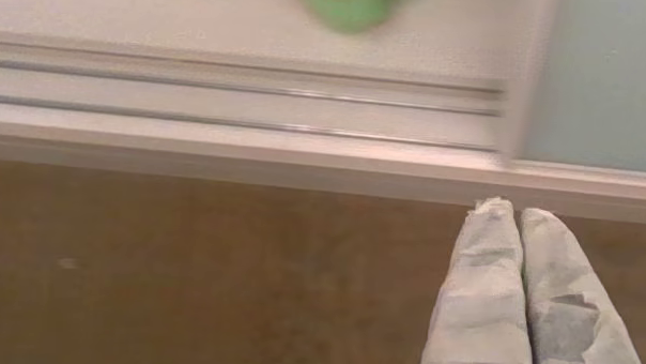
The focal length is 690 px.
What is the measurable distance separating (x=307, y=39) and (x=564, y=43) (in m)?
0.32

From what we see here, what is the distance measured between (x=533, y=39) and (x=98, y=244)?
19.08 inches

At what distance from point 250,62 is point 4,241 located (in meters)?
0.31

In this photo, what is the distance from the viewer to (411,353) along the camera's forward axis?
0.65 meters

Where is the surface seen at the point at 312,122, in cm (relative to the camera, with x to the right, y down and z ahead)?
(-0.7, -5.6, 70.0)

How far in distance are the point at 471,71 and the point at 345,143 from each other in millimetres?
146

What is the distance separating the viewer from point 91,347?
27.47 inches

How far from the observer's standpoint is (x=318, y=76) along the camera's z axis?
2.355 feet

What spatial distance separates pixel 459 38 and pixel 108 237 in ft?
1.34

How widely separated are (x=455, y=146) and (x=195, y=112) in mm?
256

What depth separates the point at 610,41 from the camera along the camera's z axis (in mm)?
467

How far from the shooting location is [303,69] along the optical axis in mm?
721

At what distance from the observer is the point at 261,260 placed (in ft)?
2.34

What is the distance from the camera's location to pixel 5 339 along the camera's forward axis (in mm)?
712

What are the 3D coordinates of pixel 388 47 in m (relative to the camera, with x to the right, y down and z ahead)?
(0.069, -0.134, 0.715)

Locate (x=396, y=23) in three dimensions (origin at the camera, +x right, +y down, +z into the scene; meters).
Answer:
(0.078, -0.161, 0.726)

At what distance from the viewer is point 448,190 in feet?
2.28

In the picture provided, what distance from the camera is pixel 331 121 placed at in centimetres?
69.7
